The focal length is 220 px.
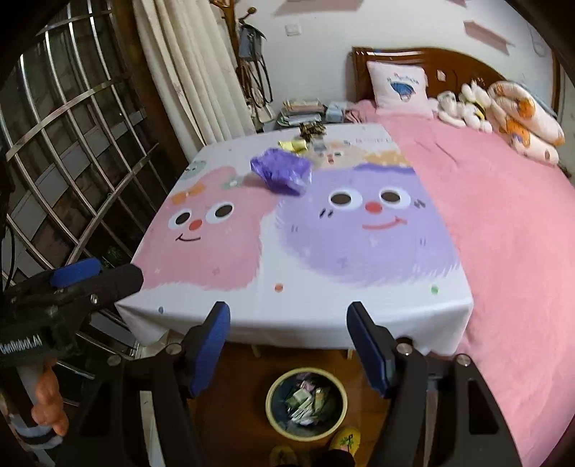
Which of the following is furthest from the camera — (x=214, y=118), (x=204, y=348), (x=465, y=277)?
(x=214, y=118)

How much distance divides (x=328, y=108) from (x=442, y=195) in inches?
36.07

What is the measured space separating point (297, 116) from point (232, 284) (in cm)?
117.4

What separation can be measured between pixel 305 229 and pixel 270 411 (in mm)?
551

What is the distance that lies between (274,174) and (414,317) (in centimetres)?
36.8

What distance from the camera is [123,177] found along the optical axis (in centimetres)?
61.8

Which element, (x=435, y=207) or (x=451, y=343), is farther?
(x=435, y=207)

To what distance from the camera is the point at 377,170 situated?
45.6 centimetres

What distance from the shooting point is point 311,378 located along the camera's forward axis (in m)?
0.705

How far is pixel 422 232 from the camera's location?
0.328 metres

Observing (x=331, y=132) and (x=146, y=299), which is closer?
(x=146, y=299)

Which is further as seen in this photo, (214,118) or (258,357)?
(258,357)

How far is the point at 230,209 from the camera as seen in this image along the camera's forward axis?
0.457 m

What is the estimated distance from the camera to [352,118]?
3.546 feet

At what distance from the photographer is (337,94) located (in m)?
1.245

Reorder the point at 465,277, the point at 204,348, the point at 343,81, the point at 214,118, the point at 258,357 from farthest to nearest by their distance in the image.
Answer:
the point at 343,81
the point at 258,357
the point at 214,118
the point at 465,277
the point at 204,348

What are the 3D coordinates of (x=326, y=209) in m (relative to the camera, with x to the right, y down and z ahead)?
(0.072, -0.070, 0.401)

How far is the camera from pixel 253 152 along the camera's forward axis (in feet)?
2.029

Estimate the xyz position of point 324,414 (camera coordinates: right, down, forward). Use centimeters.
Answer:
(13.2, 61.3, 62.6)

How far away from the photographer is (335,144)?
0.563 m

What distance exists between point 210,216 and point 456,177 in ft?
2.665

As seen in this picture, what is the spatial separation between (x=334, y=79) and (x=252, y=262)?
4.811 feet

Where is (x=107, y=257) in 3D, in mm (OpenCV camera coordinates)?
(-600, 34, 546)
